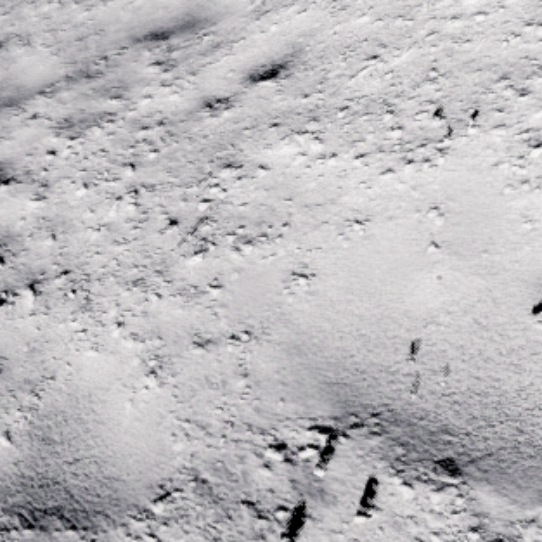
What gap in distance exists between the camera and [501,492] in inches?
76.3

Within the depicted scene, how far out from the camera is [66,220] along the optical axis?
11.8 ft

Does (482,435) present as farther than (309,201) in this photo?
No

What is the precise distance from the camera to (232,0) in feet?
15.4

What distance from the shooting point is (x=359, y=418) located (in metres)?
2.25

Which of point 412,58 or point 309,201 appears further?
point 412,58

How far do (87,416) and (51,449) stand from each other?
0.76 feet

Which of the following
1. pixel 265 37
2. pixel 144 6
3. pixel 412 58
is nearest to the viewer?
pixel 412 58

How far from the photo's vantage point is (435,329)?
2401 millimetres

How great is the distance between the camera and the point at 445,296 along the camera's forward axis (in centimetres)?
248

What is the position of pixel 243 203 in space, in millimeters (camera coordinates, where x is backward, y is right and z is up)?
(-3278, -180, 364)

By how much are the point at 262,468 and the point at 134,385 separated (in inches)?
31.1

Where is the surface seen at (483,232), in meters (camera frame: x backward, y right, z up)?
(-2.63, 0.89, 0.13)

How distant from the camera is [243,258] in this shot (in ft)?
9.83

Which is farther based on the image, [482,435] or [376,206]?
[376,206]

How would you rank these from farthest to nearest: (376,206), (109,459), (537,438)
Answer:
1. (376,206)
2. (109,459)
3. (537,438)

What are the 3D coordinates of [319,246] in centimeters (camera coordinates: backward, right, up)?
(-289, 22, 10)

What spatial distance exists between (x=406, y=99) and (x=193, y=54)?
6.34ft

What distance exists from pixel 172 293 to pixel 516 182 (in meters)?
1.66

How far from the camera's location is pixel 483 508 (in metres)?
1.92

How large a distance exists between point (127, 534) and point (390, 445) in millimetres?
1105

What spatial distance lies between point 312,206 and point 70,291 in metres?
1.45

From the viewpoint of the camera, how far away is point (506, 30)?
3403 mm
